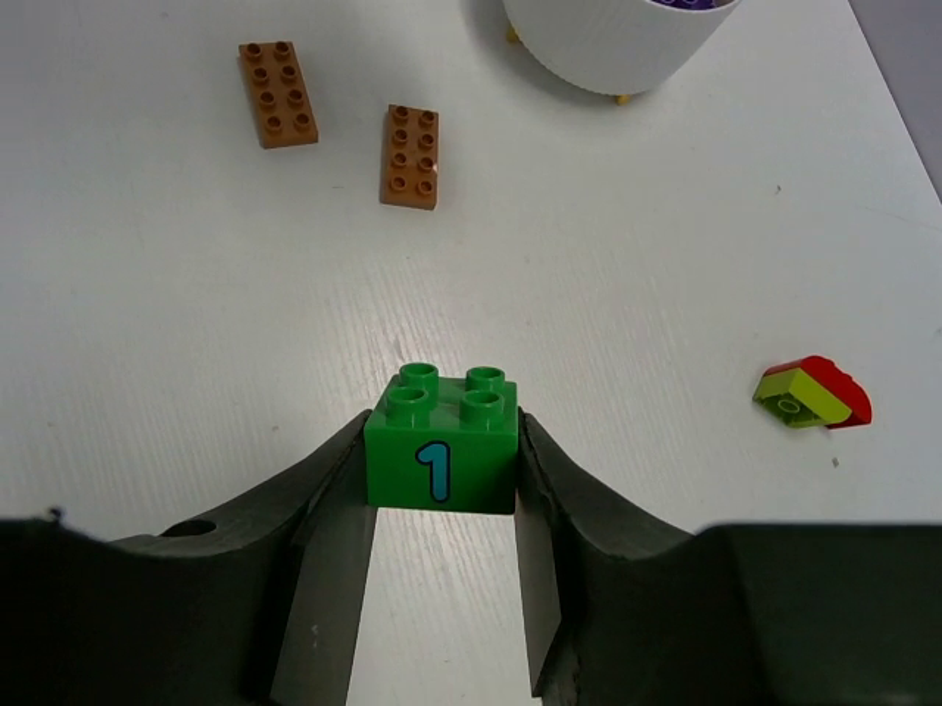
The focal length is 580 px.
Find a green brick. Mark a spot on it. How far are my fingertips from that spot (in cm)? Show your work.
Where the fingertips would meet: pixel (446, 426), depth ≈ 14.9 cm
Green brick: pixel (439, 434), depth ≈ 11.9 cm
Ahead = object depth - fingertip depth = 11.9 - 14.9 = -3.0 cm
Right of the fingertips ≈ 0.0 cm
Down from the fingertips ≈ -0.2 cm
Total distance = √(ahead² + right² + down²) = √((-3.0)² + 0.0² + (-0.2)²) = 3.0 cm
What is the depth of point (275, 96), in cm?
33.5
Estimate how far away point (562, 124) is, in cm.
39.6
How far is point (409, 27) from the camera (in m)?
0.380
